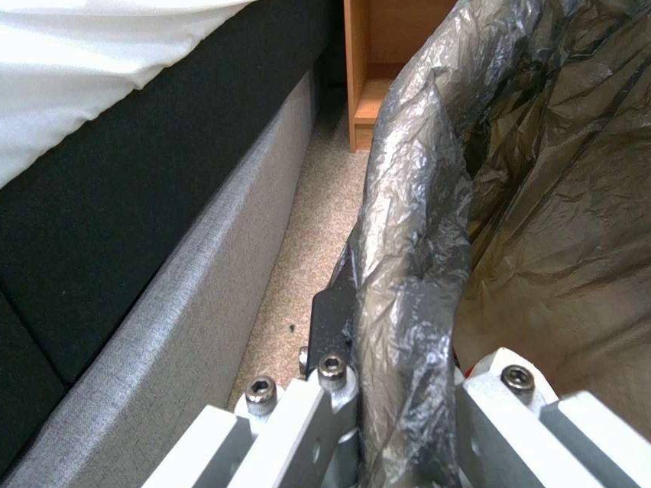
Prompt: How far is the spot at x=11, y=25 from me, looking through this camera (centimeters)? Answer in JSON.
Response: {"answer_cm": 22.5}

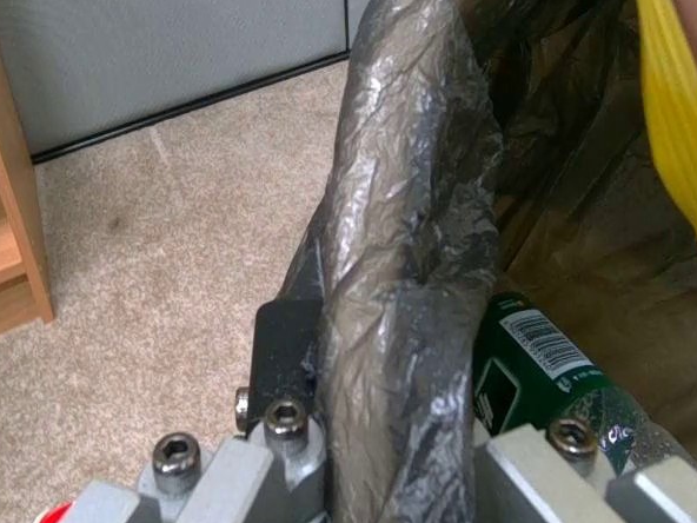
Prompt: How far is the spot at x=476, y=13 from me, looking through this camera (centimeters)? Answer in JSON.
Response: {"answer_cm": 12.0}

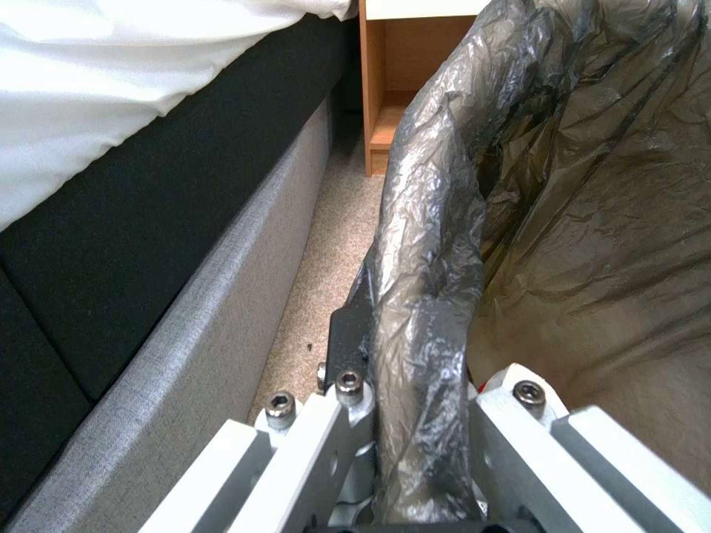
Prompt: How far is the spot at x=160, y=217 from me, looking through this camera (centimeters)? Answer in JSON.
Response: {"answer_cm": 34.0}

